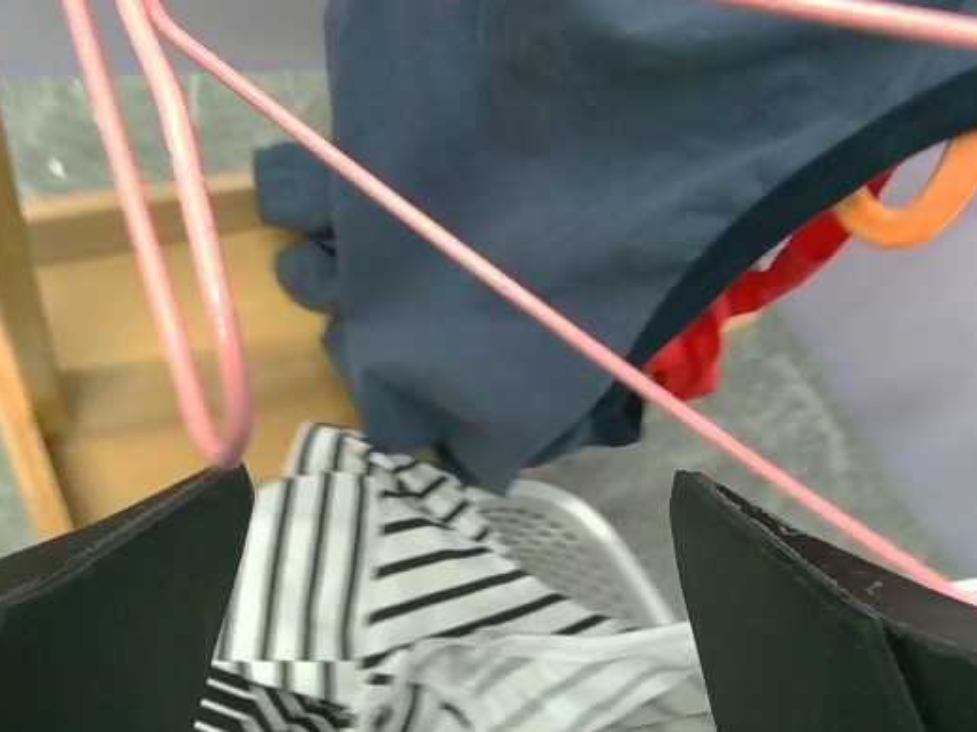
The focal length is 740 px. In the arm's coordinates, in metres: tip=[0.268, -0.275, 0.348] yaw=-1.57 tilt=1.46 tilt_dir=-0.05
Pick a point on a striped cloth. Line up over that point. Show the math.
Striped cloth: at (408, 693)
Going straight down, the gripper lands at: (272, 688)
Gap right in the picture ≈ 0.050 m
Gap up in the picture ≈ -0.005 m
Picture right, in the arm's axes = (cos(yaw), sin(yaw)) = (cos(-1.57), sin(-1.57)) = (0.001, -1.000)
Picture up, in the arm's axes = (-sin(yaw), cos(yaw)) = (1.000, 0.001)
Move = gap right × picture right + gap up × picture up = 0.050 × (0.001, -1.000) + (-0.005) × (1.000, 0.001) = (-0.005, -0.050) m
Target = tip + move = (0.268, -0.275) + (-0.005, -0.050) = (0.263, -0.325) m
Distance to move = √((-0.005)² + (-0.050)²) = 0.050 m
Lined up before moving (within 0.02 m)? 0.050 ≥ 0.02, so no
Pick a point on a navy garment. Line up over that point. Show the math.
Navy garment: at (623, 142)
Going straight down, the gripper lands at: (272, 688)
Gap right in the picture ≈ 0.077 m
Gap up in the picture ≈ 0.179 m
Picture right, in the arm's axes = (cos(yaw), sin(yaw)) = (cos(-1.57), sin(-1.57)) = (0.001, -1.000)
Picture up, in the arm's axes = (-sin(yaw), cos(yaw)) = (1.000, 0.001)
Move = gap right × picture right + gap up × picture up = 0.077 × (0.001, -1.000) + 0.179 × (1.000, 0.001) = (0.179, -0.077) m
Target = tip + move = (0.268, -0.275) + (0.179, -0.077) = (0.447, -0.352) m
Distance to move = √(0.179² + (-0.077)²) = 0.195 m
Lined up before moving (within 0.02 m)? 0.195 ≥ 0.02, so no
